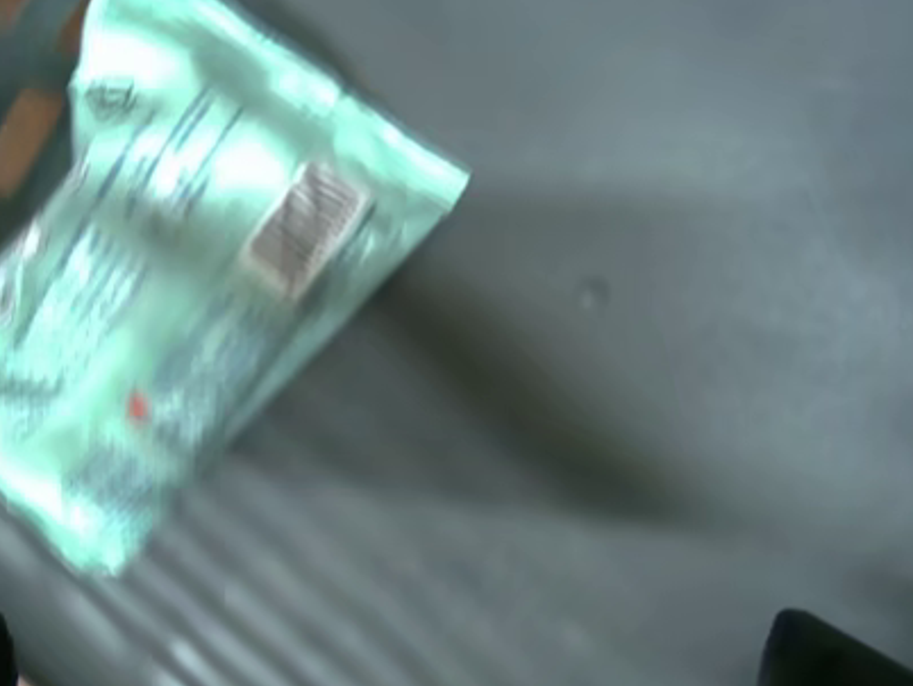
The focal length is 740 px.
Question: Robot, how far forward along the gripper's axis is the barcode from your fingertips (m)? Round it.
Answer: 0.08m or so.

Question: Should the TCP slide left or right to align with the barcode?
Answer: The answer is left.

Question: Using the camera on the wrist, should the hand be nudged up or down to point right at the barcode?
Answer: Needs to go up.

